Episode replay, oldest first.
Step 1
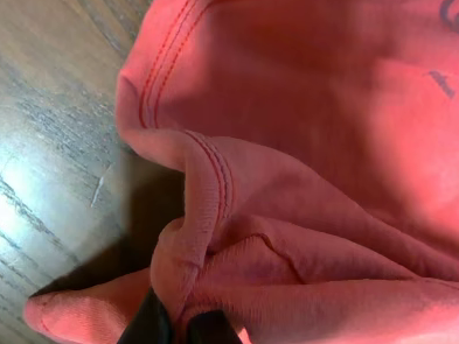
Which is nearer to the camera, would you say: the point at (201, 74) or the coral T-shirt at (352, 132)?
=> point at (201, 74)
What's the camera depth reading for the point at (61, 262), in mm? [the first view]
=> 161
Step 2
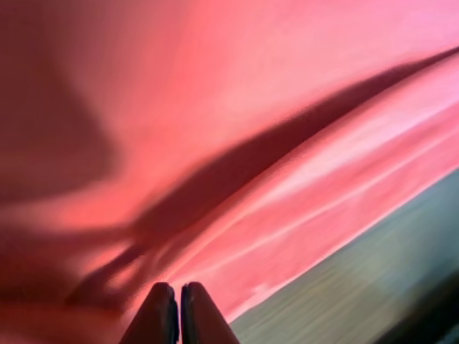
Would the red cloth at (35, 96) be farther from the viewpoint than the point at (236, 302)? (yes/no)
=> No.
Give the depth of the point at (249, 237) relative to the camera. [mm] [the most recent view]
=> 167
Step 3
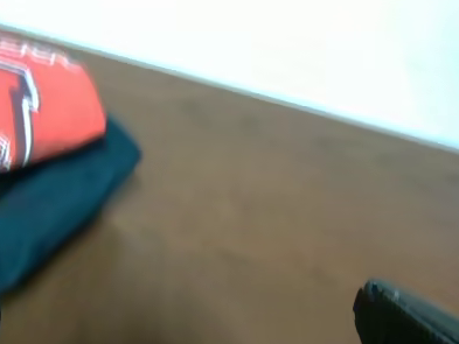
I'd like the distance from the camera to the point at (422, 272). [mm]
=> 406
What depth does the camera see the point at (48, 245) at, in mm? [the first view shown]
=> 158
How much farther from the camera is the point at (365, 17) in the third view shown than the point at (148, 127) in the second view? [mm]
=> 430
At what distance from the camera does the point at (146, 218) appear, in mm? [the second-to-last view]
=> 134
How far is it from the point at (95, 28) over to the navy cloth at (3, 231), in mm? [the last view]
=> 445
